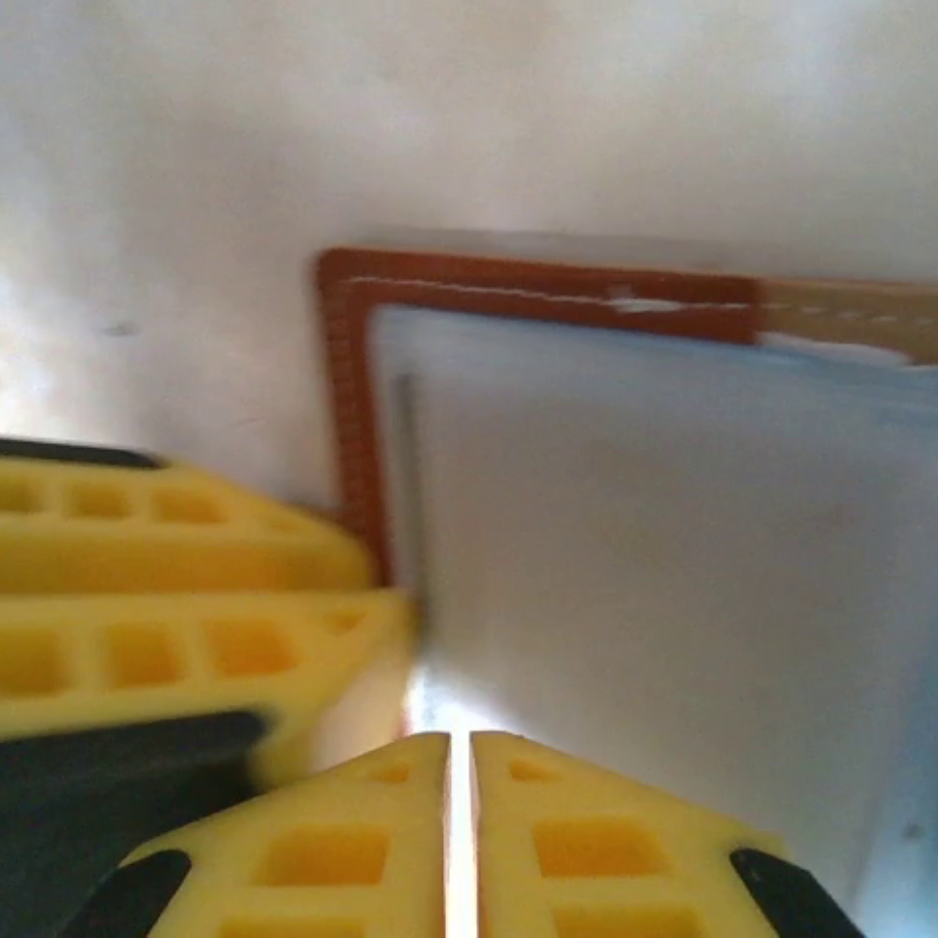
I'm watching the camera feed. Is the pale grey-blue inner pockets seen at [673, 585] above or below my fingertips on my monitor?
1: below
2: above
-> 2
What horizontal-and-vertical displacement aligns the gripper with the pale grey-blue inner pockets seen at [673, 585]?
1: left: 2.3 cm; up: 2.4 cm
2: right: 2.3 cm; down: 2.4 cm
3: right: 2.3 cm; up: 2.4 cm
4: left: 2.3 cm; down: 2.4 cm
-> 3
